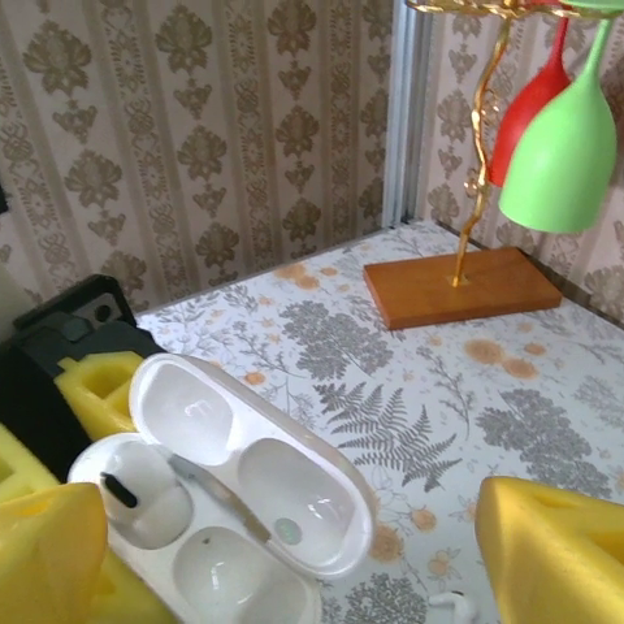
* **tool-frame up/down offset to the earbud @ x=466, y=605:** 26.2 cm down
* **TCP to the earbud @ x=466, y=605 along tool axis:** 16.1 cm
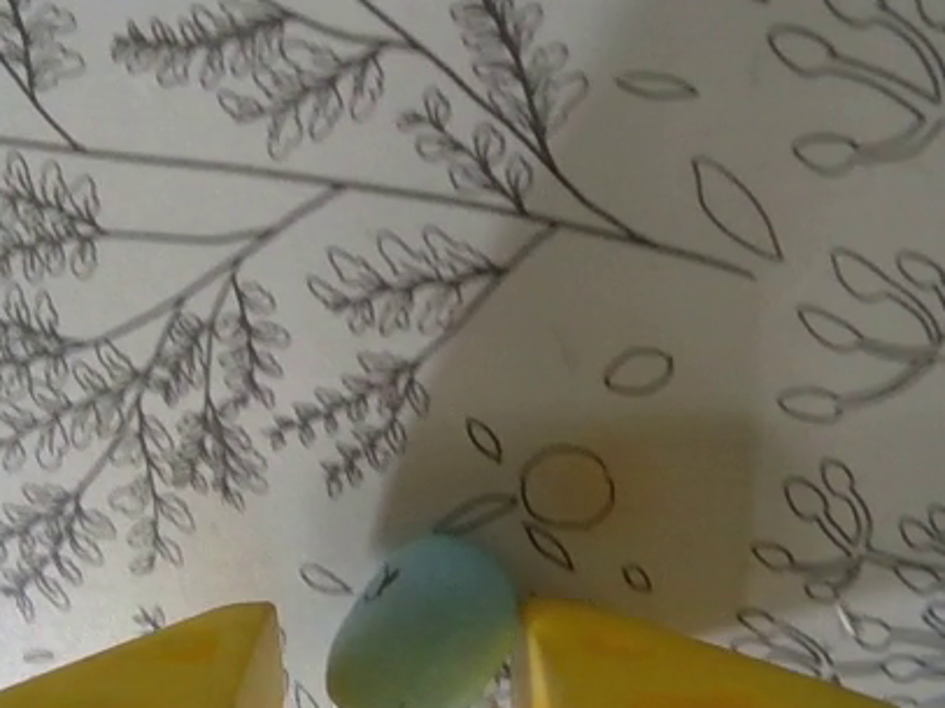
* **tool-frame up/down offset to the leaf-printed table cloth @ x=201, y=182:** 4.4 cm up
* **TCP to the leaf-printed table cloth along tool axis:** 1.7 cm
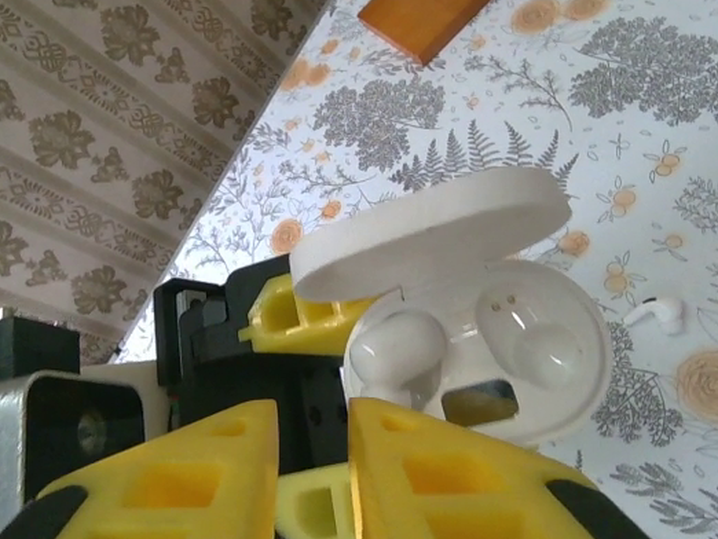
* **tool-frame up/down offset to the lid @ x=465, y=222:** 2.8 cm up
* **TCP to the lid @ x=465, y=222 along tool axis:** 2.3 cm
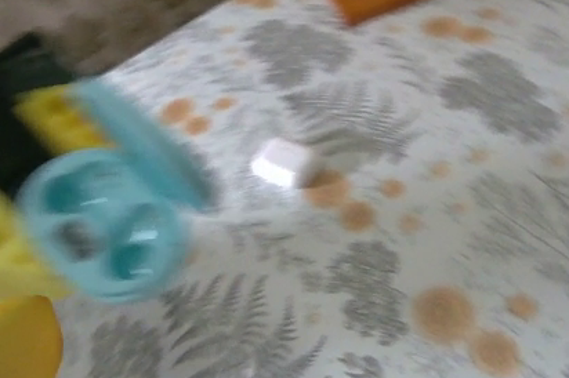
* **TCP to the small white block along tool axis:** 34.5 cm
